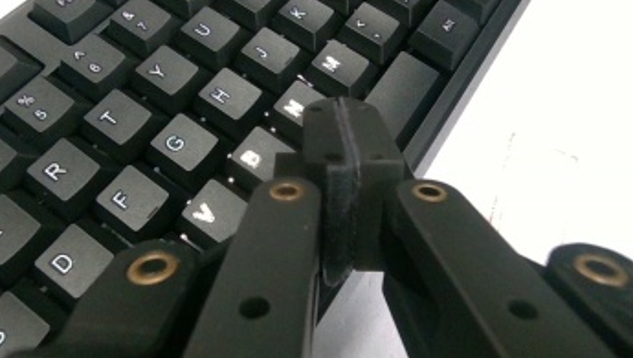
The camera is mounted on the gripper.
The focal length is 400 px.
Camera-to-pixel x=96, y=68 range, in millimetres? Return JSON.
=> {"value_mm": 109}
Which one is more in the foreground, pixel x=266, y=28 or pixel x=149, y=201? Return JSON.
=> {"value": "pixel x=149, y=201"}
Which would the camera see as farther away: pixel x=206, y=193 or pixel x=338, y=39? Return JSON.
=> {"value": "pixel x=338, y=39"}
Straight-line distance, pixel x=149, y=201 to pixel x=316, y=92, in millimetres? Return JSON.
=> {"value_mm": 53}
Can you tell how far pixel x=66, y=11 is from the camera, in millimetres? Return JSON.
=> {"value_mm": 115}
